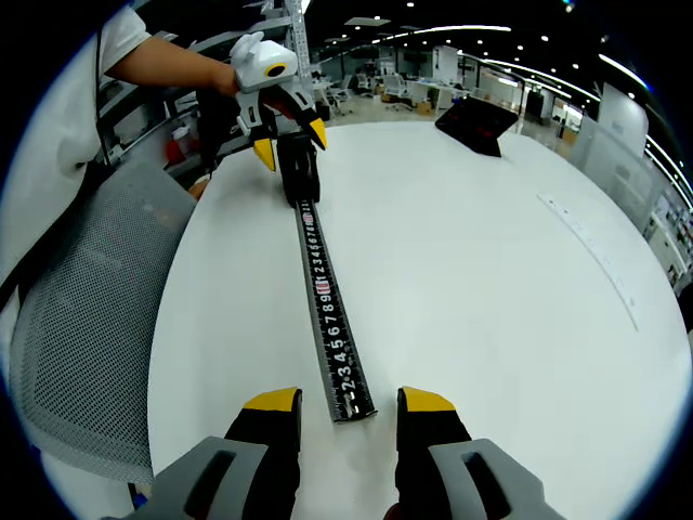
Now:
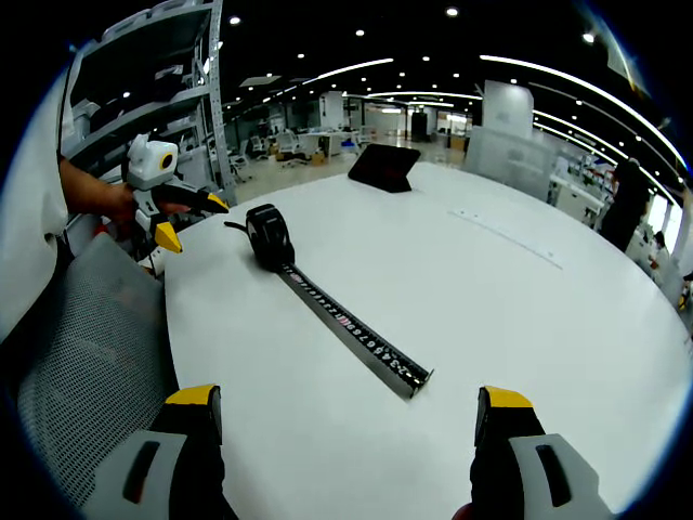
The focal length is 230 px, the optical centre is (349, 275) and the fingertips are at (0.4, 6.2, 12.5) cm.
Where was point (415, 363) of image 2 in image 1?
[366, 385]
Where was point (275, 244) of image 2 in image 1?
[301, 174]
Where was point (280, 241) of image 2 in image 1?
[304, 172]
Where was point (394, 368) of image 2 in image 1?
[339, 378]
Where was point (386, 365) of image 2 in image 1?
[330, 370]
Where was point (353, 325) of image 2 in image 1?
[330, 297]
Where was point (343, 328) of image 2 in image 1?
[315, 298]
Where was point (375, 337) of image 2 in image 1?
[344, 324]
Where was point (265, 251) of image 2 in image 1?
[289, 184]
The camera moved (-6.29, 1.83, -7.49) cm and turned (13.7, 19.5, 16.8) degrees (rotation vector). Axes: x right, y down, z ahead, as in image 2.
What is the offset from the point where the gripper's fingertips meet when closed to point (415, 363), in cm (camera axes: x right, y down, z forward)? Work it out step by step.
Same point in image 1: (366, 385)
Lens distortion: small
Corrected for the turn = (366, 385) rotated by (-13.7, -19.5, -16.8) degrees = (330, 464)
Parallax in y = 464 − 363 = 101 px
Pixels from centre = 464 − 275 = 189 px
Depth = (focal length × move down − pixels from centre × move ahead) / parallax = (230 × 1.83 − 189 × (-7.49)) / 101 = (420.9 − (-1415.61)) / 101 = 1836.51 / 101 = 18.2 cm
Right of the camera ≈ 5.7 cm
Down from the camera ≈ 7.5 cm
From the fingertips = (right, down, depth) − fingertips = (5.7, 7.5, 18.2) − (0.4, 6.2, 12.5) = (5.3, 1.3, 5.7) cm
Between the fingers? no
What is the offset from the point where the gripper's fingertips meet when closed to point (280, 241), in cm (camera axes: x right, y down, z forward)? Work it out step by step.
Same point in image 1: (304, 172)
Lens distortion: small
Corrected for the turn = (304, 172) rotated by (-13.7, -19.5, -16.8) degrees = (197, 252)
Parallax in x = 197 − 280 = -83 px
Pixels from centre = 197 − 349 = -152 px
Depth = (focal length × move right − pixels from centre × move ahead) / parallax = (230 × (-6.29) − (-152) × (-7.49)) / (-83) = (-1446.7 − 1138.48) / (-83) = -2585.18 / (-83) = 31.1 cm
Right of the camera ≈ -9.7 cm
Down from the camera ≈ -4.9 cm
From the fingertips = (right, down, depth) − fingertips = (-9.7, -4.9, 31.1) − (0.4, 6.2, 12.5) = (-10.1, -11.1, 18.6) cm
Between the fingers? no
